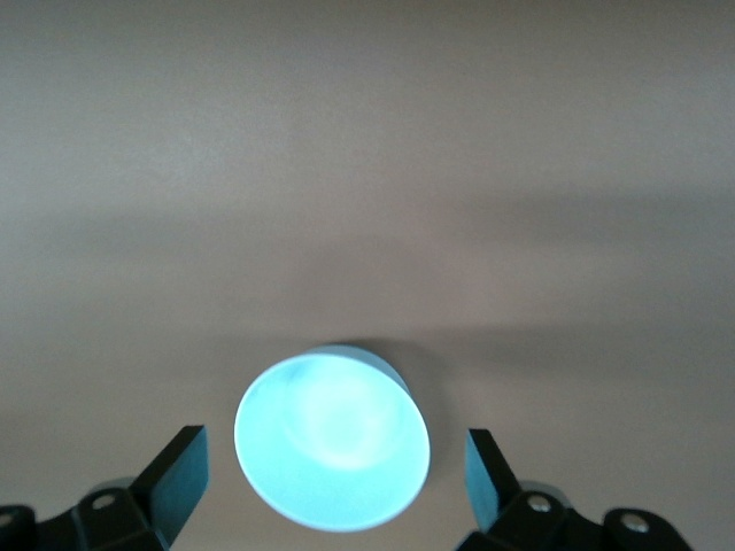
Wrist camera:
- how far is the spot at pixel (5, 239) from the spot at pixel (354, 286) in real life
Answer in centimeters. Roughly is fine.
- 25 cm
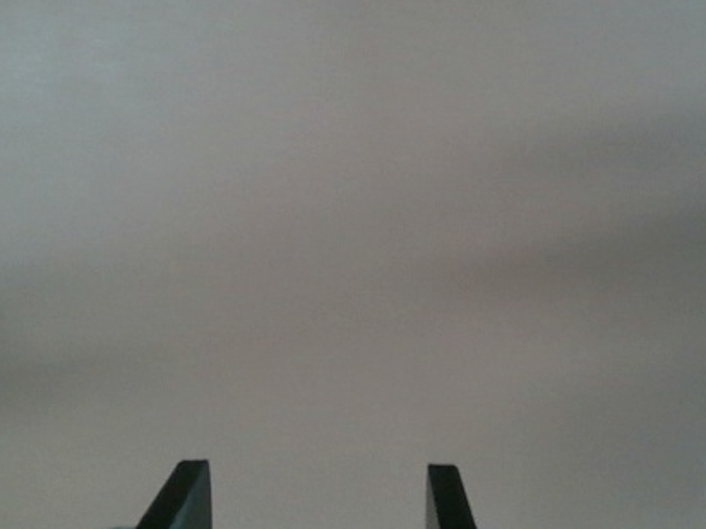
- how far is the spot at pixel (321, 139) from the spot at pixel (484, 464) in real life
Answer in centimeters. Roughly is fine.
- 32 cm
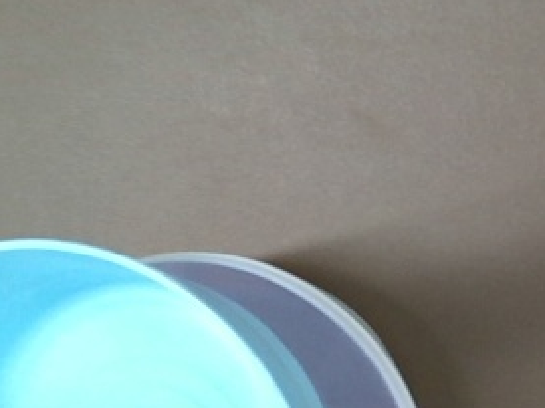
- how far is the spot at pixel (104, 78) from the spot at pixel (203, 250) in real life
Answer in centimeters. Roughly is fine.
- 6 cm
